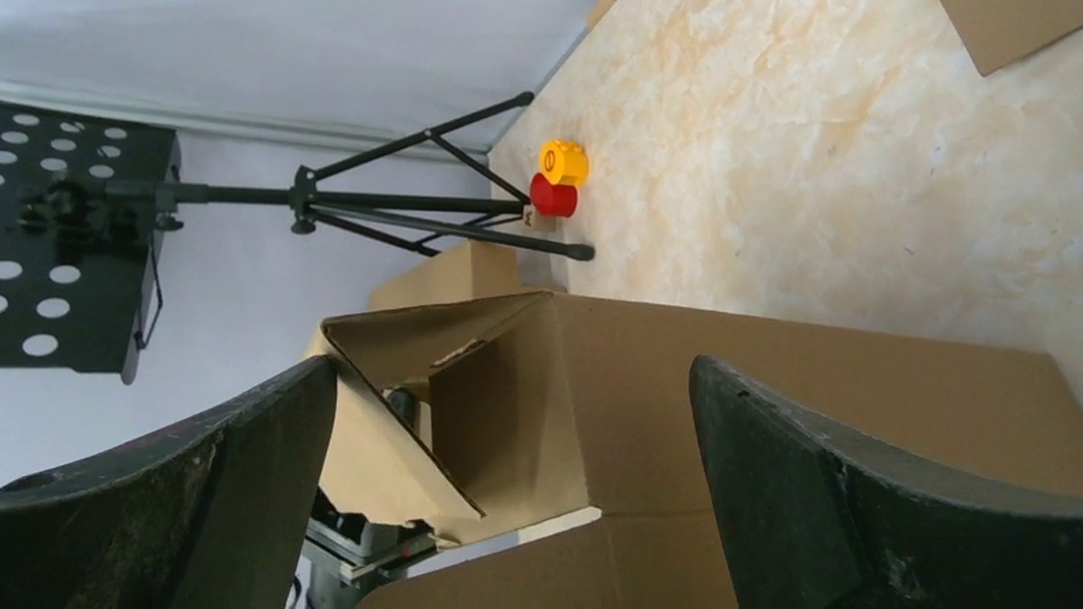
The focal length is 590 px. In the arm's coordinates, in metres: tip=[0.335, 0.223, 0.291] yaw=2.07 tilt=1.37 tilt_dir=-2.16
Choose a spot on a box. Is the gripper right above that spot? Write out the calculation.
Box: pixel (551, 372)
Spot straight below the gripper: (619, 368)
Offset right in the image ≈ -0.008 m
Offset up in the image ≈ -0.002 m
Image right, in the arm's axes = (cos(yaw), sin(yaw)) = (cos(2.07), sin(2.07)) = (-0.479, 0.878)
Image up, in the arm's axes = (-sin(yaw), cos(yaw)) = (-0.878, -0.479)
Move = offset right × image right + offset up × image up = -0.008 × (-0.479, 0.878) + (-0.002) × (-0.878, -0.479) = (0.006, -0.006) m
Target = tip + move = (0.335, 0.223) + (0.006, -0.006) = (0.341, 0.217) m
Length of the move = √(0.006² + (-0.006)²) = 0.008 m
Lined up (within 0.02 m)? 0.008 < 0.02, so yes
